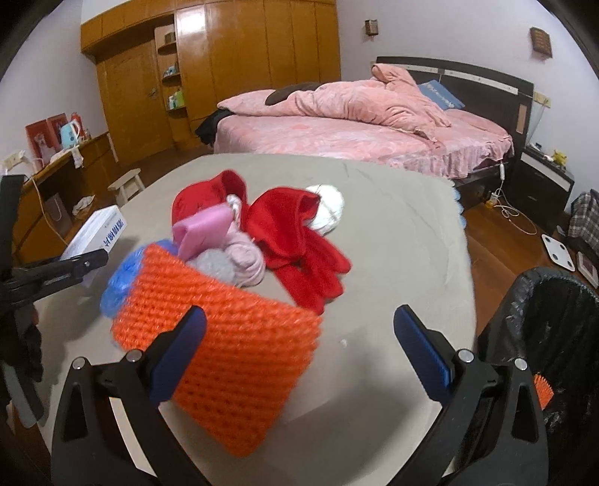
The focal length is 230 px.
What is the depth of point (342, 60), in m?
2.572
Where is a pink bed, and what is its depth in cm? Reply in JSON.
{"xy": [355, 131], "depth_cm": 78.5}
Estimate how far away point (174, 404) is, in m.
0.112
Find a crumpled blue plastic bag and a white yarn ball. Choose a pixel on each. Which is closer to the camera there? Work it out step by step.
Crumpled blue plastic bag: pixel (119, 284), depth ≈ 15.5 cm
White yarn ball: pixel (329, 205), depth ≈ 22.0 cm
Depths: 15.5 < 22.0
Closer to the camera: crumpled blue plastic bag
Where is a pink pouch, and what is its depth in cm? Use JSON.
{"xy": [203, 231], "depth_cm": 15.0}
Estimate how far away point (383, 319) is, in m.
0.162
